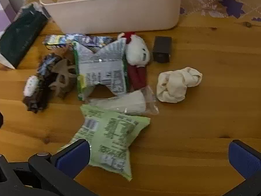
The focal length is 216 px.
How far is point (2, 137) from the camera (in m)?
0.374
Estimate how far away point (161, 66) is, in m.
0.423
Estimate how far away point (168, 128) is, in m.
0.366
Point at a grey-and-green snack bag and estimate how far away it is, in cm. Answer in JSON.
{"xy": [103, 67], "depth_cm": 35.3}
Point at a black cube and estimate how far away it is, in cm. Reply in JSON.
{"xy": [162, 48], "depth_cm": 40.0}
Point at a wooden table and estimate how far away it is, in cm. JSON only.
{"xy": [207, 120], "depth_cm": 36.9}
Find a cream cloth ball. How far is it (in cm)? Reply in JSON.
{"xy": [178, 83], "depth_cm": 35.5}
